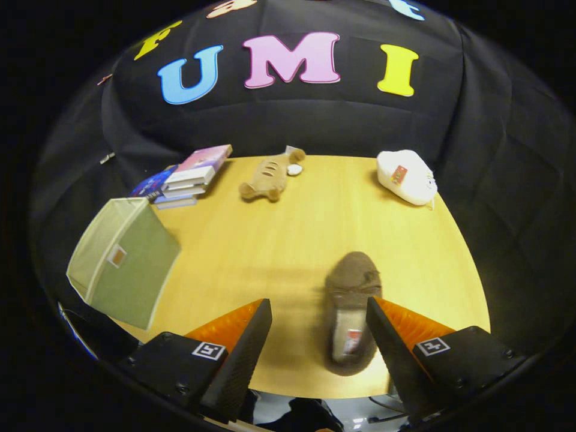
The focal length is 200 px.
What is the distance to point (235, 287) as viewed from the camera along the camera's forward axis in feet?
1.132

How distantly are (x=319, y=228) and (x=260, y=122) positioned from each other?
22.36 inches

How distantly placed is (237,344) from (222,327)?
2.1cm

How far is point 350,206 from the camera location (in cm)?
47.3

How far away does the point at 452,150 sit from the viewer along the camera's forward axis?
642mm

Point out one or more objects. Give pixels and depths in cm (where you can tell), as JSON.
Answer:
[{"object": "brown shoe", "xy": [350, 312], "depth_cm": 20.6}, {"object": "box", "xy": [122, 261]}, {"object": "table", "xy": [302, 240], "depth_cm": 41.3}]

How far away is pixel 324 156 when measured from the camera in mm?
696

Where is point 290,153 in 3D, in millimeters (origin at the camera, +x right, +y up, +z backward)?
(1, 225, -596)

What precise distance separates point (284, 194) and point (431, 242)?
40.2cm

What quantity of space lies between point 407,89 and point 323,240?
75.8cm

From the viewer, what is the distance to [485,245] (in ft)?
1.695

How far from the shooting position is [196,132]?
75.1 centimetres

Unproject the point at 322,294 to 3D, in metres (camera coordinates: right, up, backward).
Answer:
(0.056, -0.155, -0.312)

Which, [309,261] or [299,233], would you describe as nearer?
[309,261]

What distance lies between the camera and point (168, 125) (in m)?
0.715

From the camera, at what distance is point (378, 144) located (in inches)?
28.58

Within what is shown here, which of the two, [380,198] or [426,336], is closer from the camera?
[426,336]

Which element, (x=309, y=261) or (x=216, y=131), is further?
(x=216, y=131)
